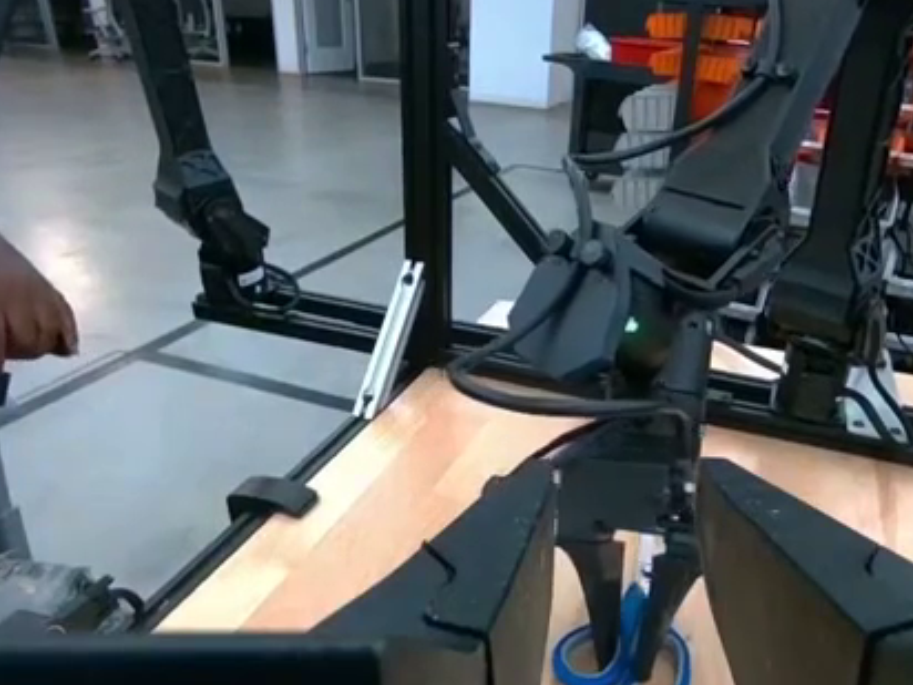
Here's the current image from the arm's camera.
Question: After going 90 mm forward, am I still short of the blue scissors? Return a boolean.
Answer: True

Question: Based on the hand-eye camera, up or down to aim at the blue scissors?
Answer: down

